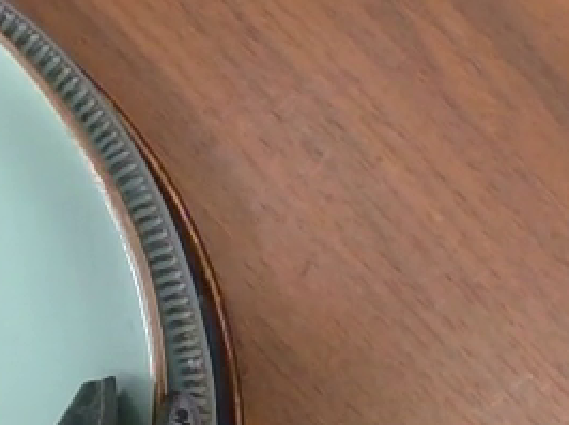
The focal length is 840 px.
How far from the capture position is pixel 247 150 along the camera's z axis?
0.197m

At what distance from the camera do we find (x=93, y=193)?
156mm

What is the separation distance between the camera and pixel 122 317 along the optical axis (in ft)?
0.506

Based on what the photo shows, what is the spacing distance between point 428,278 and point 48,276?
86 millimetres

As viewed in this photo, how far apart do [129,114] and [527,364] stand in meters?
0.108

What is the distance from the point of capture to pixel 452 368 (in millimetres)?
192

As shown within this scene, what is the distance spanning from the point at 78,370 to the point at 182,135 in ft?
0.214

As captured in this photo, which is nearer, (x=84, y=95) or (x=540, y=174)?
(x=84, y=95)

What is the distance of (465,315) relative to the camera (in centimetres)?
19.3

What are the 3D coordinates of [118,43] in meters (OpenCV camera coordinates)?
(-0.040, -0.040, 0.200)

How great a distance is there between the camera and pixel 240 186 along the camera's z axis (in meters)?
0.196

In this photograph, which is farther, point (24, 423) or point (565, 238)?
point (565, 238)

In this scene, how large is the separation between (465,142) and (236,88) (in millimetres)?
54

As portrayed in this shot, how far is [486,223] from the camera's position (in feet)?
0.638

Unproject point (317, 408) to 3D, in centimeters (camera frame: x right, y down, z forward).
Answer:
(0.7, 4.5, 19.1)

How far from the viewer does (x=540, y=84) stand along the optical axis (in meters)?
0.197

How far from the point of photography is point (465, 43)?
19.8 centimetres

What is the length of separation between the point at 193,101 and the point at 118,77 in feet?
0.063

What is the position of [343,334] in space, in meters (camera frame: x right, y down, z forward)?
(0.013, 0.028, 0.193)

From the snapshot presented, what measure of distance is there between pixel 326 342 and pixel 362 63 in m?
0.065
